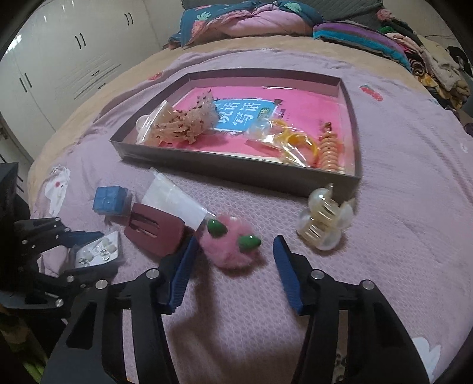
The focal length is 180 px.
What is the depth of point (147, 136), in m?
0.202
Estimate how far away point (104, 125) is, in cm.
33.5
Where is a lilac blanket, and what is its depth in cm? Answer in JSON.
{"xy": [235, 330], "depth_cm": 9.9}
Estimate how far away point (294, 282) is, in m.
0.071
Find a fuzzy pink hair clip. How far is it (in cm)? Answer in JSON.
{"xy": [229, 243], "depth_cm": 11.3}
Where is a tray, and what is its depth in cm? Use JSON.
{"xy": [247, 168], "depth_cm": 14.6}
